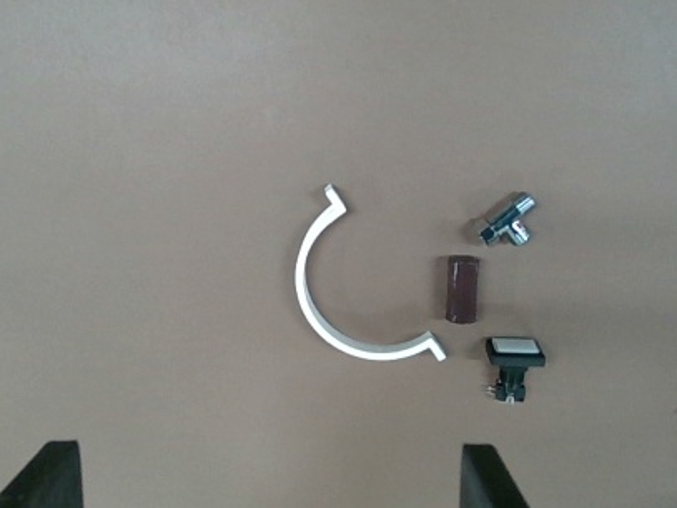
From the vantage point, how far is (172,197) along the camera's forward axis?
624mm

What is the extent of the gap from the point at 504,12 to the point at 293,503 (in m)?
0.534

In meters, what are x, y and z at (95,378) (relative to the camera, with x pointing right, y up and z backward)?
(-0.255, -0.131, -0.668)

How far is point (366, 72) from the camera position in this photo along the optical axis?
23.38 inches

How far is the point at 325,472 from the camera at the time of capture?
0.682 meters

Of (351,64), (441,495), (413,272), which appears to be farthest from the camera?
(441,495)

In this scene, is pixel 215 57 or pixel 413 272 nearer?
pixel 215 57

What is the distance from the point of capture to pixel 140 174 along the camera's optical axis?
62.0 cm

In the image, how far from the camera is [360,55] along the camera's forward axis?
1.938 feet

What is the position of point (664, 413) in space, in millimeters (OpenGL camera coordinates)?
(324, -159, -657)

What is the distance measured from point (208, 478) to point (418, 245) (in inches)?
13.17

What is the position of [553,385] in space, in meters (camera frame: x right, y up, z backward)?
(0.213, -0.131, -0.654)

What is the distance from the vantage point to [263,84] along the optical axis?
599mm

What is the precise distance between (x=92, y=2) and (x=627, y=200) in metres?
0.535

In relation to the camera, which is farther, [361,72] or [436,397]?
[436,397]

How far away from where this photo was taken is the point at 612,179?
609mm

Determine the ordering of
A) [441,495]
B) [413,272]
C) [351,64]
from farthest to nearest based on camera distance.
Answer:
1. [441,495]
2. [413,272]
3. [351,64]

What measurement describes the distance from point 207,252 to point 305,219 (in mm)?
103

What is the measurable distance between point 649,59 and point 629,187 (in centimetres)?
11.6

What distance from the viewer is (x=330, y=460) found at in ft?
2.229

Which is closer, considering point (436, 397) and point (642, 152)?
point (642, 152)

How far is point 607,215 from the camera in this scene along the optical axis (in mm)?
616

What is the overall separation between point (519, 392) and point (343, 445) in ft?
0.612
